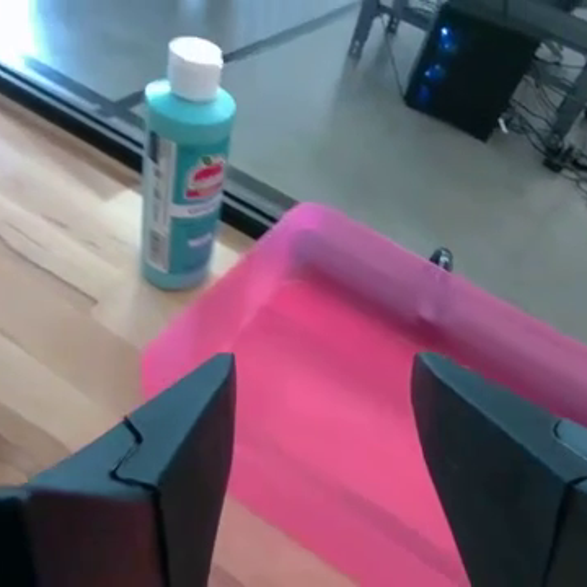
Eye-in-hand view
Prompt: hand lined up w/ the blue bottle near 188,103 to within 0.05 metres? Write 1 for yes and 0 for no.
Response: 0

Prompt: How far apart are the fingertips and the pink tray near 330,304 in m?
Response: Measured from the fingertips, the pink tray near 330,304 is 0.288 metres away.

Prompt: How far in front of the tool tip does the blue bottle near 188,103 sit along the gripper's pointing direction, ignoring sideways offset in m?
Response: In the pointing direction, the distance still to close between the jaws and the blue bottle near 188,103 is 0.205 metres.

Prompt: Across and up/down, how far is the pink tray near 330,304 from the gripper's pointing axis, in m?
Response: Aligning the claw with the pink tray near 330,304 in the gripper frame takes 0.022 metres to the right and 0.095 metres down.

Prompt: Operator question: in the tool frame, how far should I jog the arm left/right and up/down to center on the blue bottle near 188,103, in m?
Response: To center the blue bottle near 188,103 on the tool axis, the gripper moves 0.063 metres to the left and 0.048 metres up.

